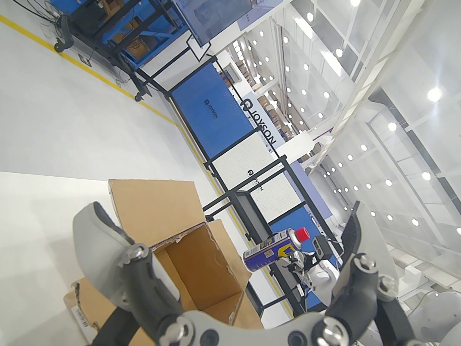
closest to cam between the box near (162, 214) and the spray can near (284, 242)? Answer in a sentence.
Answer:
Looking at the box near (162, 214) and the spray can near (284, 242), the camera sits closer to the box.
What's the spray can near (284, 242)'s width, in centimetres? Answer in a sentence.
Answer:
The true width of the spray can near (284, 242) is 6.1 cm.
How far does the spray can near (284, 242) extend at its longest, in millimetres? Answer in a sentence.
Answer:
The estimated length of the spray can near (284, 242) is 197 mm.
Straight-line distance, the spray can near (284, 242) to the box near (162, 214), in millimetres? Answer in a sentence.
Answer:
The direct distance between the spray can near (284, 242) and the box near (162, 214) works out to 308 mm.
